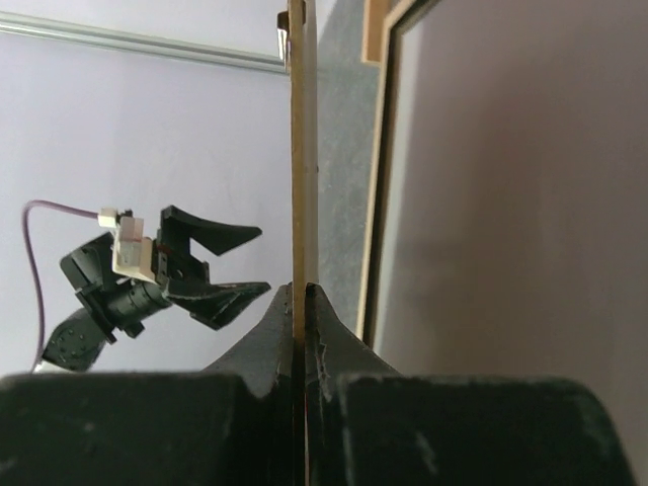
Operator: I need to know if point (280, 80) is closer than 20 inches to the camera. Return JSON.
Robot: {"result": false}
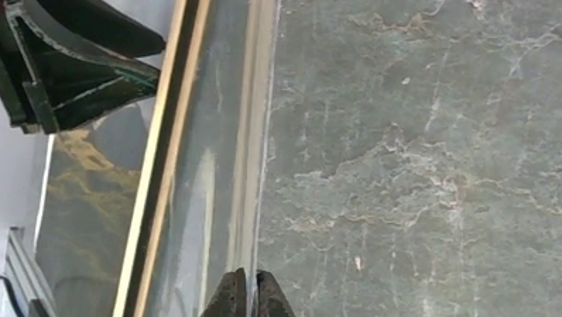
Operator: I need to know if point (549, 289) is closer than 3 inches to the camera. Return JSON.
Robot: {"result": false}
